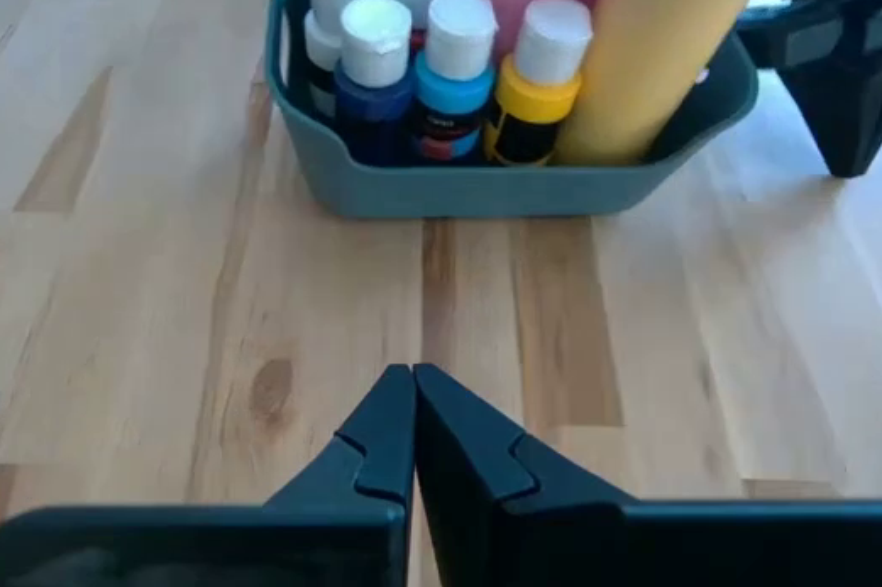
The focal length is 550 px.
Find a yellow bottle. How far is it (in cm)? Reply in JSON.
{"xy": [664, 24], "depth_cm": 20.6}
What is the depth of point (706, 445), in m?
0.23
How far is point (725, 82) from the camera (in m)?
0.24
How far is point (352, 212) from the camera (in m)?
0.27
